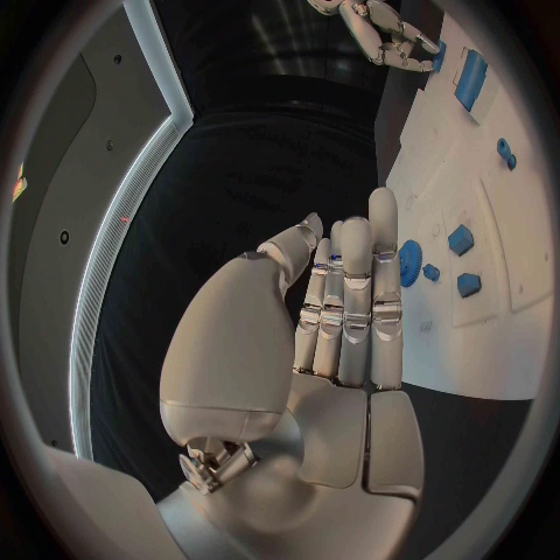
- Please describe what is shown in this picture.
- A fisheye view shows a pale robotic hand in front of a white work surface with several blue parts on it, while another robotic hand appears at the top.
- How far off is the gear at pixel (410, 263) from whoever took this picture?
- approximately 18.8 centimetres
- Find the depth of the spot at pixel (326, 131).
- approximately 78.7 centimetres
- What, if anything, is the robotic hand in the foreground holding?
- The robotic hand in the foreground is not holding anything.
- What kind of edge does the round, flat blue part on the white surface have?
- A toothed edge, like a gear.
